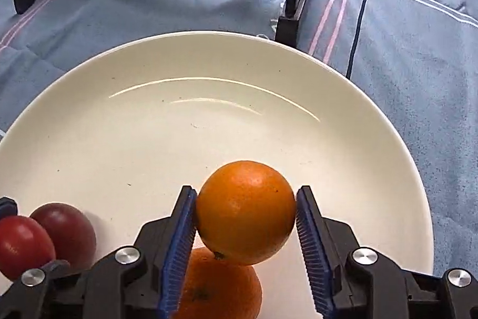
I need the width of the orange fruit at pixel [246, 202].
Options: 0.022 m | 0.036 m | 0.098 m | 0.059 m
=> 0.036 m
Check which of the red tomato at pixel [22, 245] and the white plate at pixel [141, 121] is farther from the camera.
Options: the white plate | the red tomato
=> the white plate
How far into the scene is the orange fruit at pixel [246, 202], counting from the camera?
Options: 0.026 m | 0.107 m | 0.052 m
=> 0.107 m
